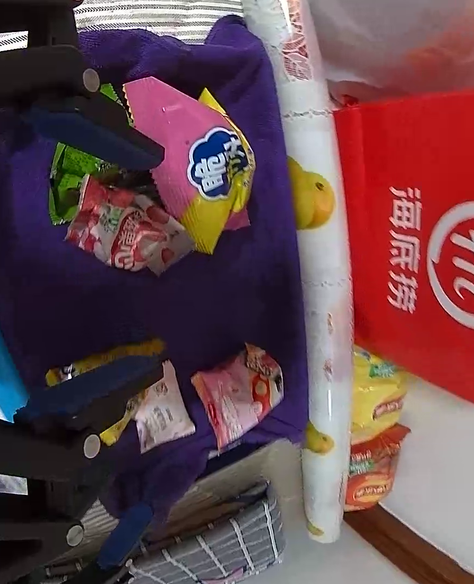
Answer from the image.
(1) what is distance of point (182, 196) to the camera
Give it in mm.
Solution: around 161 millimeters
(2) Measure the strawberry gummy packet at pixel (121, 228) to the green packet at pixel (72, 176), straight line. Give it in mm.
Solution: around 41 millimeters
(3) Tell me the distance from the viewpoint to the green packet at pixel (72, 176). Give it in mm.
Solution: around 160 millimeters
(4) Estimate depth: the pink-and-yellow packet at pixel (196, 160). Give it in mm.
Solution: around 151 millimeters
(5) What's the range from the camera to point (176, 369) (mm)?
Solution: around 255 millimeters
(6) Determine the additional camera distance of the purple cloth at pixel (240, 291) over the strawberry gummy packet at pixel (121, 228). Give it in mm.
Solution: around 90 millimeters
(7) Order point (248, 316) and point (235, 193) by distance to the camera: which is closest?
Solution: point (235, 193)
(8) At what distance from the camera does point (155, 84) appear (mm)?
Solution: around 128 millimeters
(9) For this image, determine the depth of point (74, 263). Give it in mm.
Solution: around 197 millimeters
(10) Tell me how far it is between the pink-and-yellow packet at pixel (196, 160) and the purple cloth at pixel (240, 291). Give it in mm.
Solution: around 129 millimeters
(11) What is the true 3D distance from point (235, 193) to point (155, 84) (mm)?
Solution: around 72 millimeters
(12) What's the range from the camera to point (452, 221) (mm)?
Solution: around 181 millimeters
